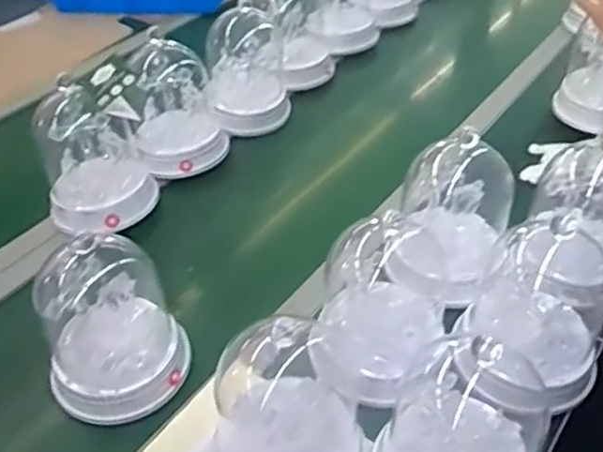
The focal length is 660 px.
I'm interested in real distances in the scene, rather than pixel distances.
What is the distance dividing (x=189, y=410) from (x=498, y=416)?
0.310 m

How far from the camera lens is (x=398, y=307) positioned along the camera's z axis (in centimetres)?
72.4

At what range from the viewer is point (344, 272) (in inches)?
26.46

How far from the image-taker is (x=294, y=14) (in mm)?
1252

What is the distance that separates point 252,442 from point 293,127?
2.254 ft

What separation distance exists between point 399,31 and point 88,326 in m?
0.999

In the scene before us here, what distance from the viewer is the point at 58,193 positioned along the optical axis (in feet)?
3.052

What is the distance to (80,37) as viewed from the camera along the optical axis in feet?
4.803

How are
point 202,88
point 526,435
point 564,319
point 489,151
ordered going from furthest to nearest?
1. point 202,88
2. point 489,151
3. point 564,319
4. point 526,435

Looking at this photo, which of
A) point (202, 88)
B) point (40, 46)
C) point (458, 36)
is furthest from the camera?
point (458, 36)

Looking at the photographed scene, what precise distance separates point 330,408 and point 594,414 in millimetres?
857

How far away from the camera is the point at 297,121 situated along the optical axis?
3.881 feet

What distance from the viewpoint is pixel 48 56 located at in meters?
1.420

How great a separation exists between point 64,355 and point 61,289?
0.090 meters

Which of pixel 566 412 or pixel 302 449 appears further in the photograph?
pixel 566 412

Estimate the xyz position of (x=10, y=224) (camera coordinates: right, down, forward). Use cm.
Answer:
(-55.3, -0.3, 124.6)

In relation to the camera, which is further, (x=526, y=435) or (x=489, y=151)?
(x=489, y=151)

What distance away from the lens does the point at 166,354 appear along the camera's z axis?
0.718 meters

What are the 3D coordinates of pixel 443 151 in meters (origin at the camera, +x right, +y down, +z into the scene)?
(0.167, -0.088, 0.779)

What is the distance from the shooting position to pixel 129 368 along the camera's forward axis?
70.2 cm

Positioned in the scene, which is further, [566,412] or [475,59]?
[475,59]

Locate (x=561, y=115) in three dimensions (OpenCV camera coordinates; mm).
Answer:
(436, -185, 1111)

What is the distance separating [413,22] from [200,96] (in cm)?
62.6
